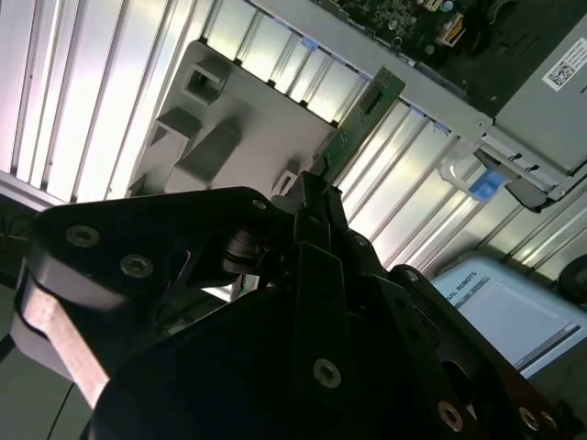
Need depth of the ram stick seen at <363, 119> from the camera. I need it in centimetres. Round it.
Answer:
Maybe 16 centimetres.
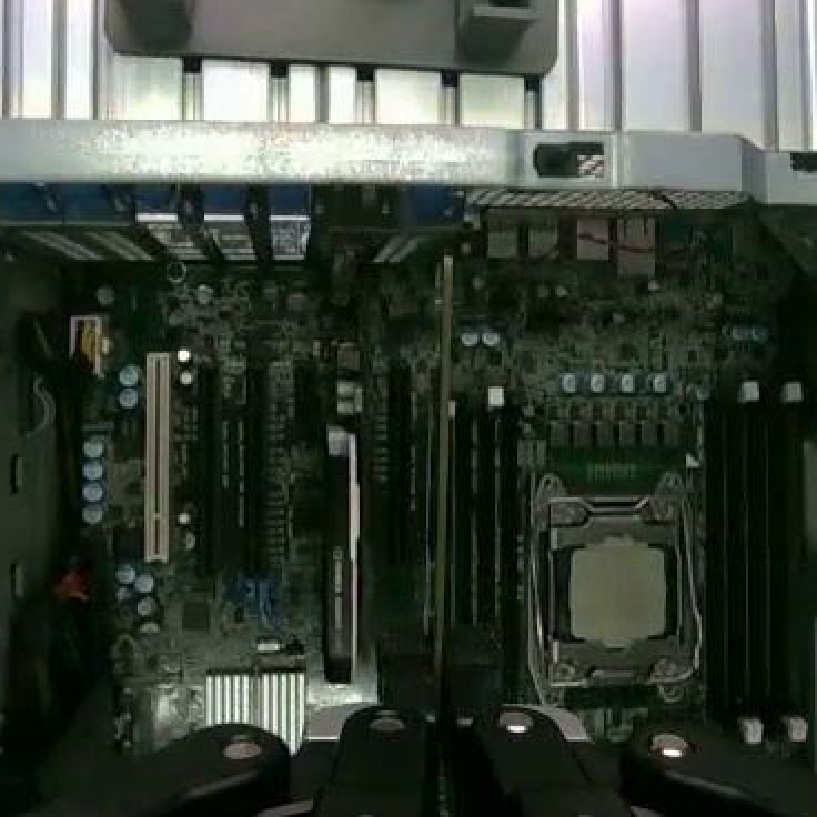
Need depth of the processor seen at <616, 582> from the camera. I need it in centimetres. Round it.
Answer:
Maybe 39 centimetres.
